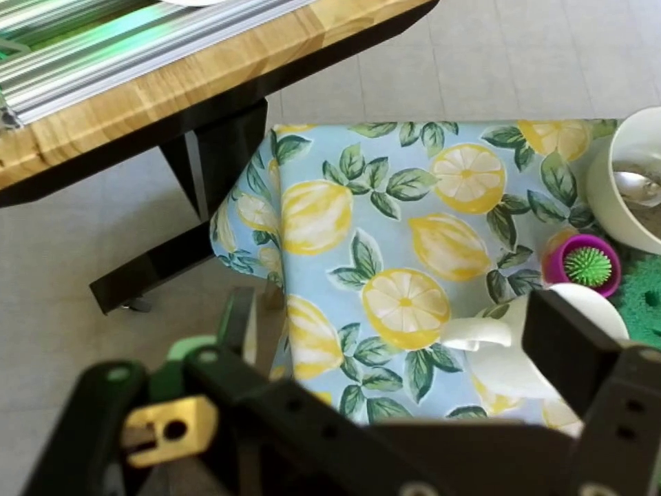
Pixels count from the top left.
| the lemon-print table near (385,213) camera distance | 48.3 cm |
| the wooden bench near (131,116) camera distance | 46.1 cm |
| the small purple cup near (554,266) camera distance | 47.8 cm |
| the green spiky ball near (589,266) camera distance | 47.1 cm |
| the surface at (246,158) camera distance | 71.2 cm |
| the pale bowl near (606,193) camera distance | 47.4 cm |
